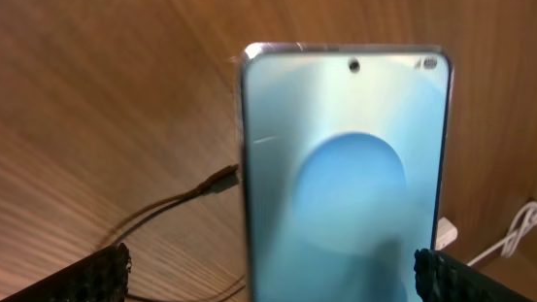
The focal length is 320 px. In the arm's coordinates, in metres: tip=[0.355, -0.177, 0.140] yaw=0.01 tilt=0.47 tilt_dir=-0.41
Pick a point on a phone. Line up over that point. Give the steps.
Phone: at (345, 105)
Where the gripper would land: (178, 78)
Error right in the picture ≈ 0.032 m
Error up in the picture ≈ 0.039 m (measured in the arm's xy plane; from this camera angle, the point appears below the landing spot)
Picture right, in the arm's axes = (cos(yaw), sin(yaw)) = (cos(0.01), sin(0.01)) = (1.000, 0.010)
Picture up, in the arm's axes = (-sin(yaw), cos(yaw)) = (-0.010, 1.000)
Move = error right · picture right + error up · picture up = 0.032 · (1.000, 0.010) + 0.039 · (-0.010, 1.000) = (0.032, 0.039) m
New position = tip + move = (0.355, -0.177) + (0.032, 0.039) = (0.387, -0.138) m
Length of the move = √(0.032² + 0.039²) = 0.050 m
Already lined up (within 0.02 m)? 0.050 ≥ 0.02, so no
